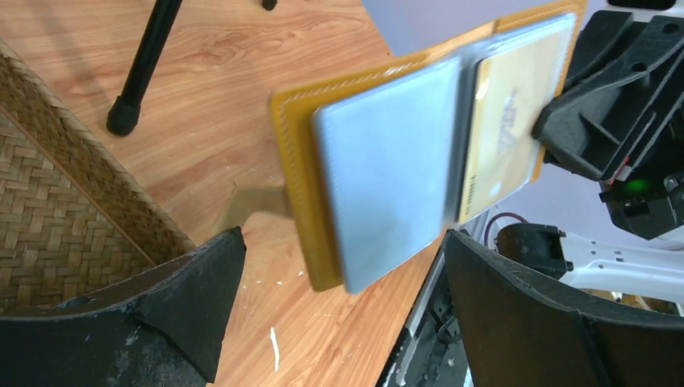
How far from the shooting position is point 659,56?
19.8 cm

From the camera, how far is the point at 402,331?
0.408 m

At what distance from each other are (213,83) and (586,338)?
35.4cm

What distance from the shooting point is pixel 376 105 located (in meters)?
0.113

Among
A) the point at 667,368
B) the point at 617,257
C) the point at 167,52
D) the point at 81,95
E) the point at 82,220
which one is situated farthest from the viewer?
the point at 617,257

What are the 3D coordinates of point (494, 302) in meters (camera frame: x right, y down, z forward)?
(0.042, 0.031, 0.101)

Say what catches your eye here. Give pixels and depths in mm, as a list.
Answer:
- tan-gold credit card (500, 121): 157 mm

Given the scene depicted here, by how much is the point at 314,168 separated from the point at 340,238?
31 mm

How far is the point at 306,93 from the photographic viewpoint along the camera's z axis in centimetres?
10.3

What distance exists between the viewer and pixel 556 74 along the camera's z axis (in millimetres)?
170

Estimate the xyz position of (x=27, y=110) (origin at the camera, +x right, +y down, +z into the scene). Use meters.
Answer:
(-0.190, -0.051, 0.204)

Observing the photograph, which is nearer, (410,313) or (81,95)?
(81,95)

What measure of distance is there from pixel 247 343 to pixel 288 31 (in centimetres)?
38.1

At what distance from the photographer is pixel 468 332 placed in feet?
0.397

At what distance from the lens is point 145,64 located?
0.231m

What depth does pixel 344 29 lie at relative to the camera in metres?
0.567

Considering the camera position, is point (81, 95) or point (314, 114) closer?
point (314, 114)

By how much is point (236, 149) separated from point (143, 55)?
0.387 ft
